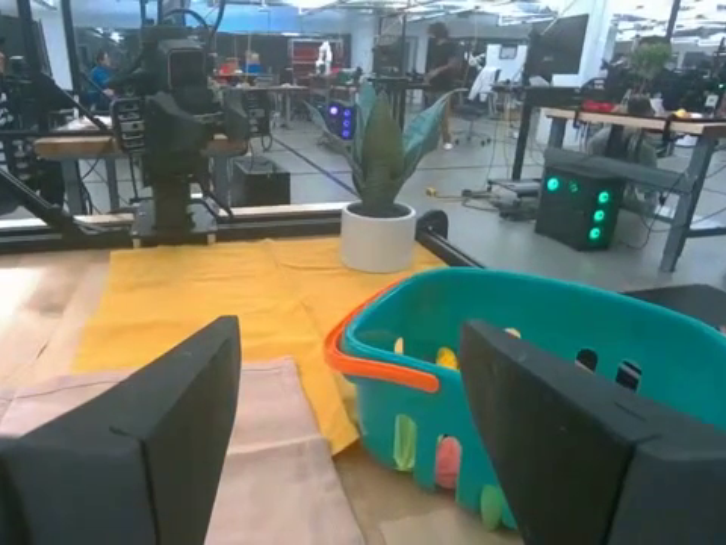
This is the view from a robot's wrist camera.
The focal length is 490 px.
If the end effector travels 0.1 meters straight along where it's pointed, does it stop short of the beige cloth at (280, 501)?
yes
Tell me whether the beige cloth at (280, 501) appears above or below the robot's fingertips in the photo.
below
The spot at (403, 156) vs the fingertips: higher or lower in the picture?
higher
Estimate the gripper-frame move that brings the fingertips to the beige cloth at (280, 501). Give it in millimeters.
22 millimeters to the left, 177 millimeters down, 130 millimeters forward
